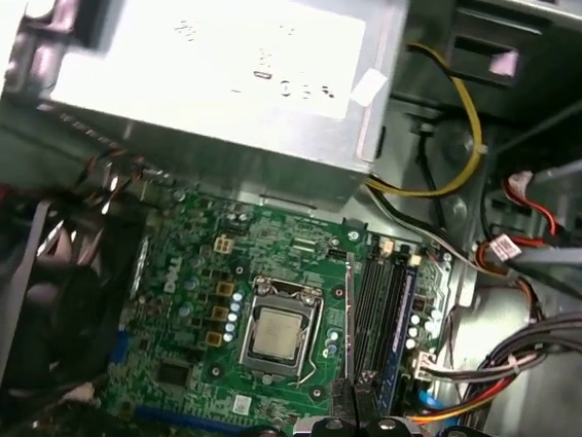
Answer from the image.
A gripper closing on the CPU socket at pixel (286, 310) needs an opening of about 5 centimeters.
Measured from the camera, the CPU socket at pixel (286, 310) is 30 centimeters away.
